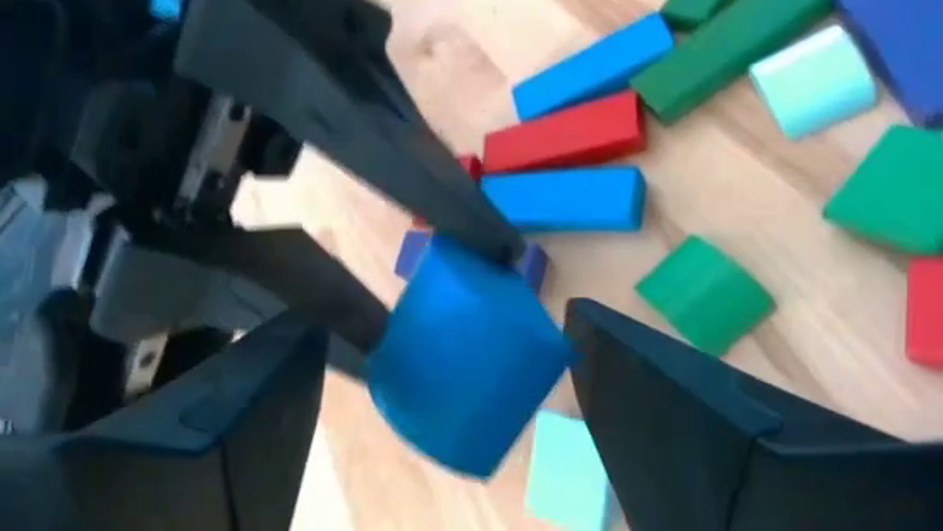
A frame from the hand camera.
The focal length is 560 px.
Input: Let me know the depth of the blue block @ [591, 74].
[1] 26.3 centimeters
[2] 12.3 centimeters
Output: 1
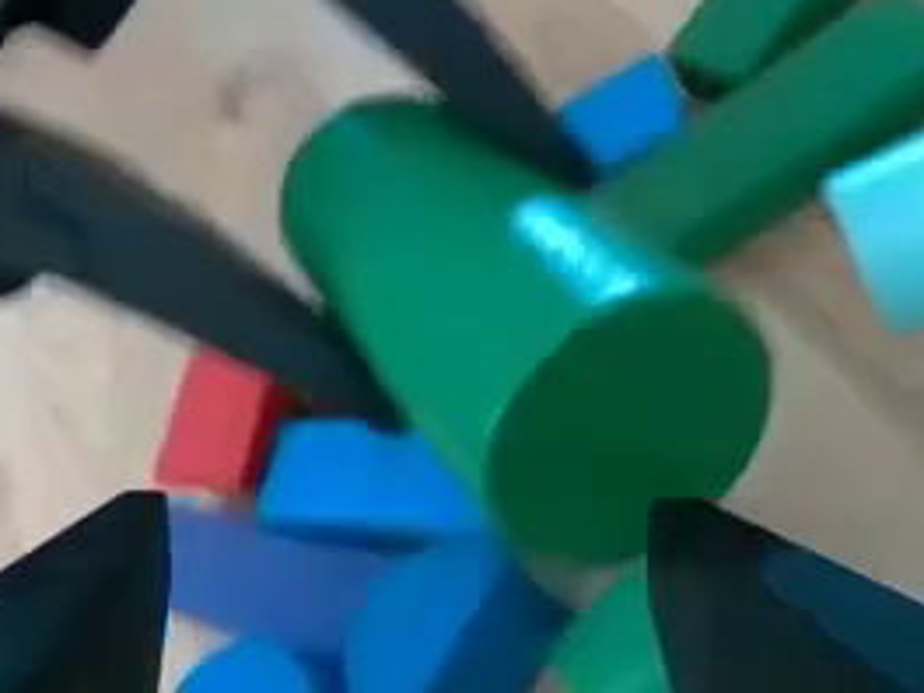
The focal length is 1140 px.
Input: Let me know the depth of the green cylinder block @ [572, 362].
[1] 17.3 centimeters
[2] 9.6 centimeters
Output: 2
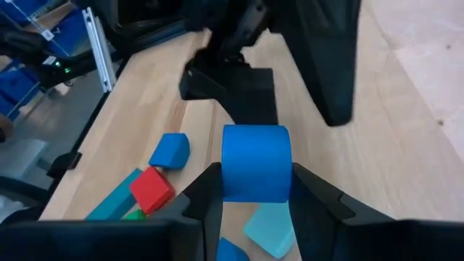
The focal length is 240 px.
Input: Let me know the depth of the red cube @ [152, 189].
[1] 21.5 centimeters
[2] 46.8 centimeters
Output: 1
